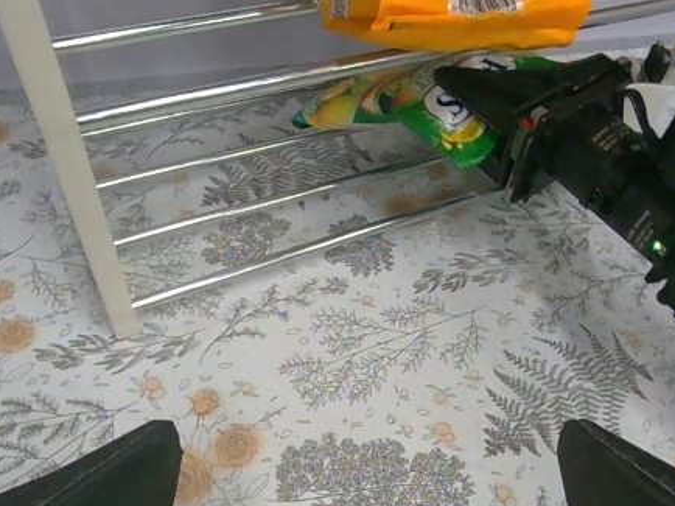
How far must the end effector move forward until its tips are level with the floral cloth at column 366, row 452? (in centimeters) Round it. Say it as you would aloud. Fifteen centimetres
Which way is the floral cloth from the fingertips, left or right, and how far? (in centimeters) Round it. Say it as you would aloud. Left by one centimetre
